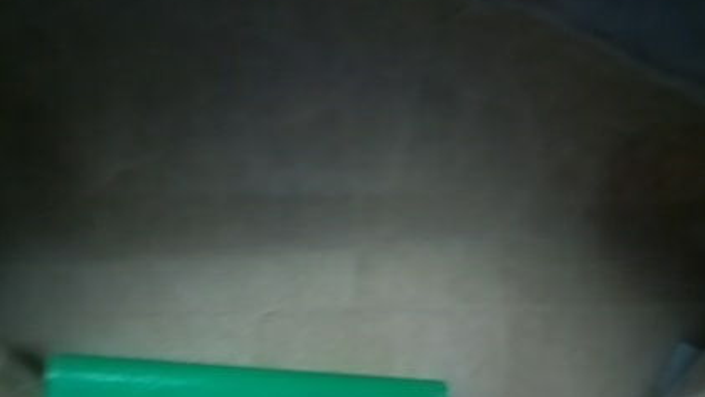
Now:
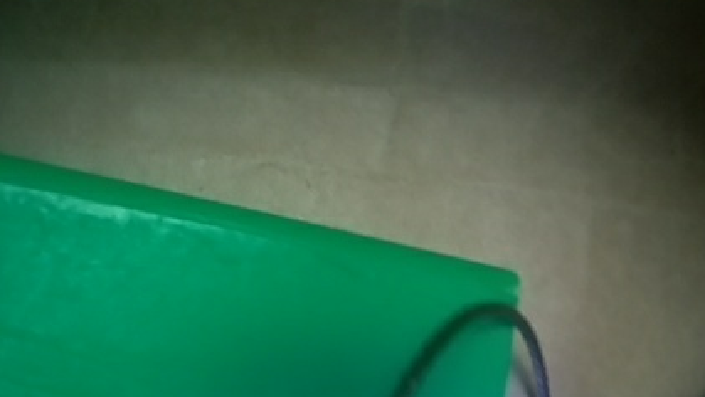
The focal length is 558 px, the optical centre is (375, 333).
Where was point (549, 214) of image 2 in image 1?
[476, 322]
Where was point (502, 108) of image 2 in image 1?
[434, 250]
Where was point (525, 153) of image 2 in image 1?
[455, 280]
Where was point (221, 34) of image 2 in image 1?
[230, 228]
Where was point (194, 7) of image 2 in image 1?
[209, 213]
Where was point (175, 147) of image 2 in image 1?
[207, 311]
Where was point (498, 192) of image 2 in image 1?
[438, 311]
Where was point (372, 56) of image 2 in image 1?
[337, 228]
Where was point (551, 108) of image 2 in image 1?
[470, 244]
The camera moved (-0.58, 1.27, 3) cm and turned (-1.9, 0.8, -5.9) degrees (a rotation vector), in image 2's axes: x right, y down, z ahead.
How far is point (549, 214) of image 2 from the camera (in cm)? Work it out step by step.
Match in image 1: (476, 322)
Lens distortion: small
Corrected for the turn = (476, 322) rotated by (1.9, -0.8, 5.9) degrees = (470, 314)
Parallax in y = 314 - 214 = 100 px
Pixels from centre = 314 - 333 = -19 px
Depth = (focal length · move down - pixels from centre · move ahead) / parallax = (558 · 1.27 - (-19) · 3) / 100 = (708.66 - (-57)) / 100 = 765.66 / 100 = 7.7 cm
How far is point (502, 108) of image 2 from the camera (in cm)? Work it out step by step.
Match in image 1: (434, 250)
Lens distortion: small
Corrected for the turn = (434, 250) rotated by (1.9, -0.8, 5.9) degrees = (436, 237)
Parallax in y = 237 - 108 = 129 px
Pixels from centre = 237 - 333 = -96 px
Depth = (focal length · move down - pixels from centre · move ahead) / parallax = (558 · 1.27 - (-96) · 3) / 129 = (708.66 - (-288)) / 129 = 996.66 / 129 = 7.7 cm
